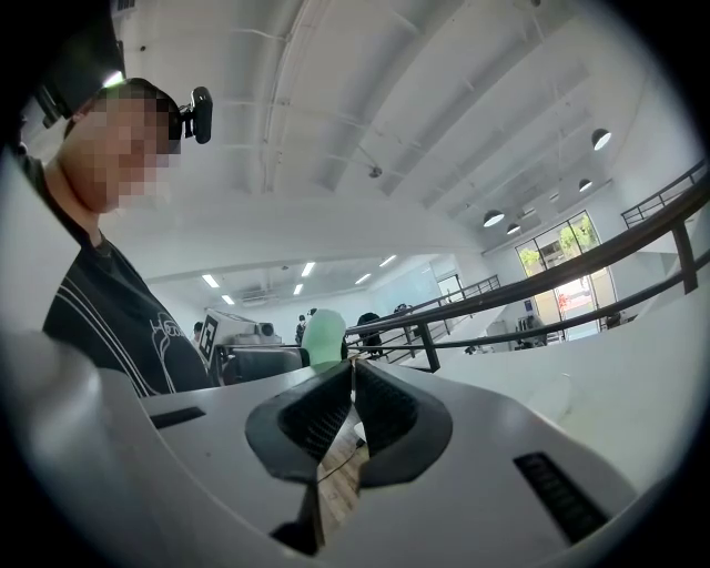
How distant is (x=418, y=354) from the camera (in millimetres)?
3220

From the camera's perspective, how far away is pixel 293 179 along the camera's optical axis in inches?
111.09

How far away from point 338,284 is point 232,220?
559.7cm

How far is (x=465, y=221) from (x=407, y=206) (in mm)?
3393

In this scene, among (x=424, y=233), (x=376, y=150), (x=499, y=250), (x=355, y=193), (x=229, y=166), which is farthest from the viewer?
(x=499, y=250)

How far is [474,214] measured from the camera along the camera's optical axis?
554.8cm

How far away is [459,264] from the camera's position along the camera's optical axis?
5694 millimetres

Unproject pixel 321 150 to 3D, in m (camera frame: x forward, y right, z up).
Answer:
(2.435, -0.575, 2.269)

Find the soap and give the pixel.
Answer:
(326, 333)

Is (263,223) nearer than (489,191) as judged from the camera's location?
Yes

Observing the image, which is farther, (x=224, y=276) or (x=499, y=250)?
(x=499, y=250)

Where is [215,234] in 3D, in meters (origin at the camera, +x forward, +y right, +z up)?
(2.205, -2.242, 0.758)

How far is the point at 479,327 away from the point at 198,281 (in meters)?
8.776

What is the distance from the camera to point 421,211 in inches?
187.64

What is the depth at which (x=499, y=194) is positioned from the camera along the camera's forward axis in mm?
4516

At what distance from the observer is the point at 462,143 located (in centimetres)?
280.2

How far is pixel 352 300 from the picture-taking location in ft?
27.227

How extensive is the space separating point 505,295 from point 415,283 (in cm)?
637.4
